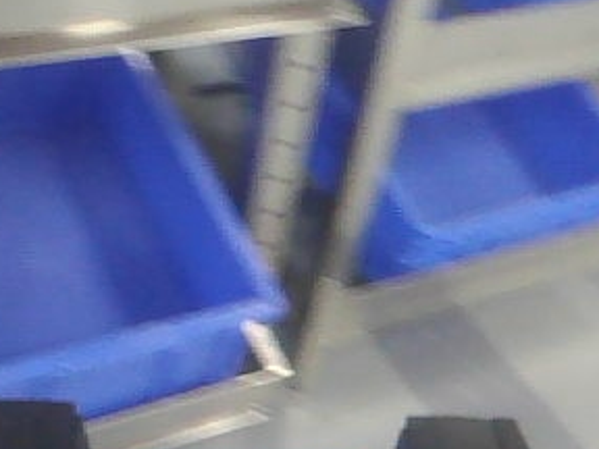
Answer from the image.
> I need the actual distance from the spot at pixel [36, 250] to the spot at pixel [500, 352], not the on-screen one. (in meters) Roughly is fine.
0.70 m
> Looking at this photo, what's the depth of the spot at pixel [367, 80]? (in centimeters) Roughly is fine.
108 cm
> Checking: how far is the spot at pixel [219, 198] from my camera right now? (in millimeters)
1075 mm
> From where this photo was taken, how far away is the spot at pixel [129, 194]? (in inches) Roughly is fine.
49 in
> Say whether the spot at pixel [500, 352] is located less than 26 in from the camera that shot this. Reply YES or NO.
NO
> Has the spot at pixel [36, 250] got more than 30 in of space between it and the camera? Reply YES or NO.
YES
